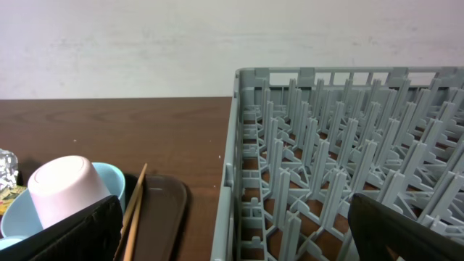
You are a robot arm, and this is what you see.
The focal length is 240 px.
Would shifting the gripper slightly leftward, as seen by the camera, bring it nearer to the pale round cup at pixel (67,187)?
Yes.
For someone facing the lens head-on, which arm, right or left, could reach the pale round cup without crossing their body?
Right.
